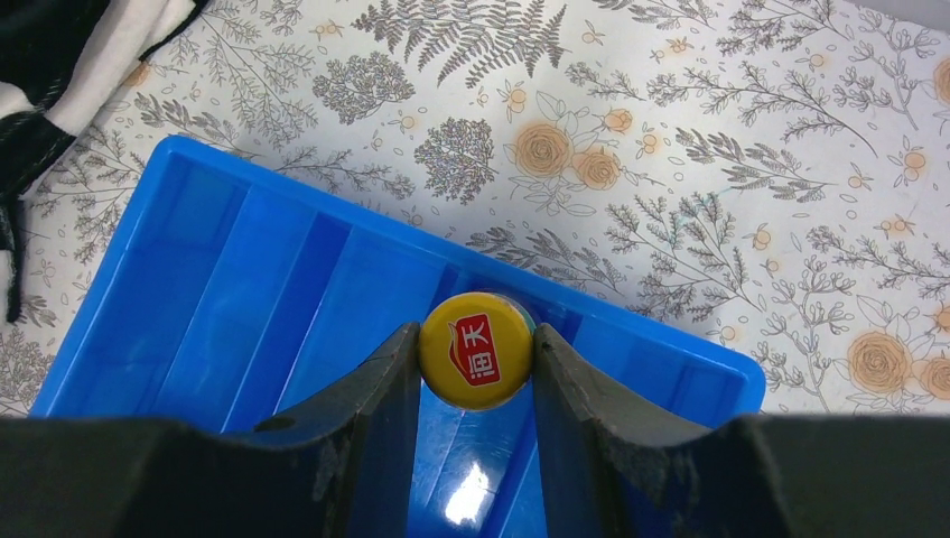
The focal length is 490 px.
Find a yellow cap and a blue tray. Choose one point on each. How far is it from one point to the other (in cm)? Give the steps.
Yellow cap: pixel (476, 330), depth ≈ 13.3 cm
Blue tray: pixel (259, 283), depth ≈ 33.8 cm
Offset in the image plane ≈ 15.4 cm
Depth offset = 33.8 - 13.3 = 20.5 cm
Total distance = √(offset in the image plane² + depth offset²) = √(15.4² + 20.5²) = 25.6 cm
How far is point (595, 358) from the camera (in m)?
0.318
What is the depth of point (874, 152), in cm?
32.7
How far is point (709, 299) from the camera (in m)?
0.323
